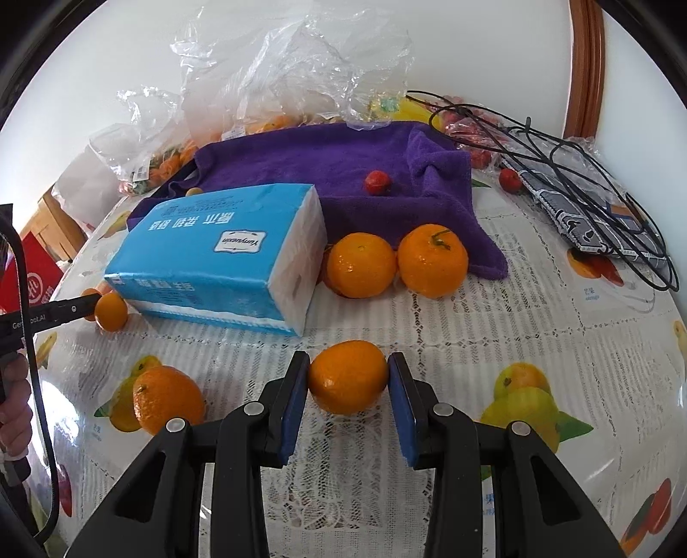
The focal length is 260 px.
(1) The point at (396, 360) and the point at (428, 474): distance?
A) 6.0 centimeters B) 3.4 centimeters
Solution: A) 6.0 centimeters
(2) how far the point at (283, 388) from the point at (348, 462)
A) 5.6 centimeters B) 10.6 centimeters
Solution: A) 5.6 centimeters
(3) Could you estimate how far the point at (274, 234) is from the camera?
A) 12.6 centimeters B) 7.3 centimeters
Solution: A) 12.6 centimeters
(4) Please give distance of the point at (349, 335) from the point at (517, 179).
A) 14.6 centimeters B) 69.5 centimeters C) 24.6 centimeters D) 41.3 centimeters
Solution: C) 24.6 centimeters
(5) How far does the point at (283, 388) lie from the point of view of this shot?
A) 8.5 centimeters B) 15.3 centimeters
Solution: A) 8.5 centimeters
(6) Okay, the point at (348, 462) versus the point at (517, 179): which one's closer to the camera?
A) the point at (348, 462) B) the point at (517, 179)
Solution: A) the point at (348, 462)
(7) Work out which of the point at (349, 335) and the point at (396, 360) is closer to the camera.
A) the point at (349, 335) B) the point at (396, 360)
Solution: B) the point at (396, 360)
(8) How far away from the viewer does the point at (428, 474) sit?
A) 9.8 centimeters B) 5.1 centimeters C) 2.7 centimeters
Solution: A) 9.8 centimeters
